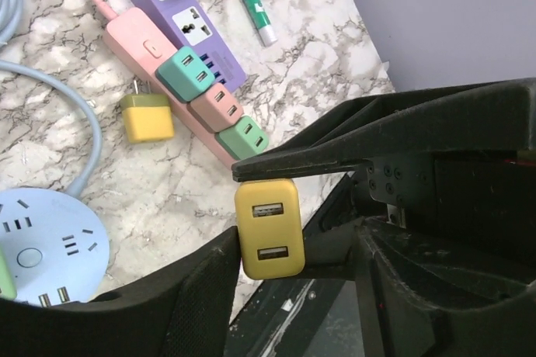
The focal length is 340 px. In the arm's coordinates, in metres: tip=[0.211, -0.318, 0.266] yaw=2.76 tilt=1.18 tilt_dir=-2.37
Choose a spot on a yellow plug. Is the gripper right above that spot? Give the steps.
Yellow plug: pixel (268, 215)
Going straight down, the gripper lands at: (122, 234)
Error right in the picture ≈ -0.018 m (measured in the arm's xy plane; from this camera angle, the point appears right of the landing spot)
Error up in the picture ≈ 0.007 m
Picture right, in the arm's axes = (cos(yaw), sin(yaw)) = (cos(2.76), sin(2.76)) = (-0.928, 0.372)
Picture up, in the arm's axes = (-sin(yaw), cos(yaw)) = (-0.372, -0.928)
Move = error right · picture right + error up · picture up = -0.018 · (-0.928, 0.372) + 0.007 · (-0.372, -0.928) = (0.014, -0.013) m
Goal = tip + move = (0.211, -0.318) + (0.014, -0.013) = (0.225, -0.331) m
Length of the move = √(0.014² + (-0.013)²) = 0.019 m
Lined up (within 0.02 m)? 0.019 < 0.02, so yes
